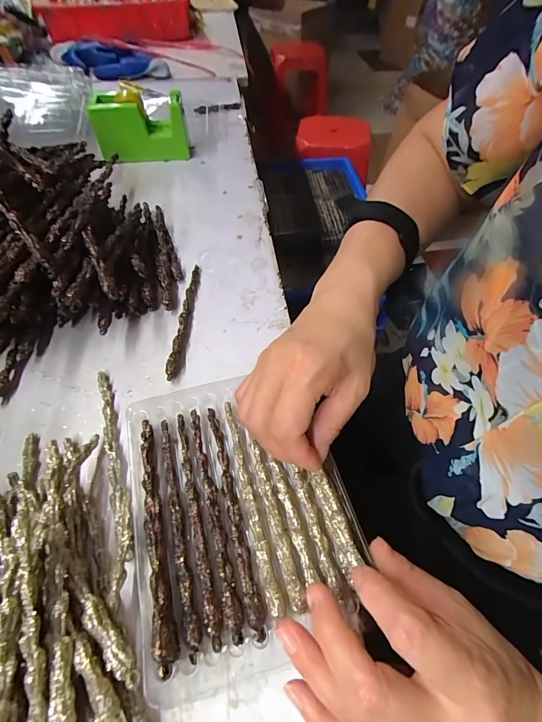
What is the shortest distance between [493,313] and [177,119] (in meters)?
0.512

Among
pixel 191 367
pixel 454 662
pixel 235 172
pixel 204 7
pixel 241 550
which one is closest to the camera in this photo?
pixel 454 662

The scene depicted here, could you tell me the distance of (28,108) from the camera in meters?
0.517

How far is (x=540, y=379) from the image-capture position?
183 millimetres

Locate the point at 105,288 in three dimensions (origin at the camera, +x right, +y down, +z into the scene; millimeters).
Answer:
(-138, -61, 297)

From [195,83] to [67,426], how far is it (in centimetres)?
78.2

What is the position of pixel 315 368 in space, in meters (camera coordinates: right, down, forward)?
(0.027, 0.004, 0.216)

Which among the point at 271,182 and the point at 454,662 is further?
the point at 271,182

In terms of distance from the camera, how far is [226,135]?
602 mm

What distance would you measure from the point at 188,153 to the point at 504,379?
1.793ft

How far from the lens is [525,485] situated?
0.198 meters

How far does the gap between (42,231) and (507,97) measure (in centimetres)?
37.9

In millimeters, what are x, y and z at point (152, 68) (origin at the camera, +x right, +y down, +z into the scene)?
(-239, -590, 715)

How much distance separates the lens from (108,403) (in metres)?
0.295

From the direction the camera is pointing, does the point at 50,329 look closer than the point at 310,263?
Yes

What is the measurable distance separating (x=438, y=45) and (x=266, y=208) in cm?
251.9

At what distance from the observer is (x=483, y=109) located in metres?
0.271

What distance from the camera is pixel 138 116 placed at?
0.489 m

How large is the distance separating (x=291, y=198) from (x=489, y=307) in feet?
3.412

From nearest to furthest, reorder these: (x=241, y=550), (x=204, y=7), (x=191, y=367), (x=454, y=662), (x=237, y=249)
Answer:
1. (x=454, y=662)
2. (x=241, y=550)
3. (x=191, y=367)
4. (x=237, y=249)
5. (x=204, y=7)

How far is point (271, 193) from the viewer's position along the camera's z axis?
108.4cm

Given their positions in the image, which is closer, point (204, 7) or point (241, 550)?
point (241, 550)

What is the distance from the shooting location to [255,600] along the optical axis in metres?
0.211
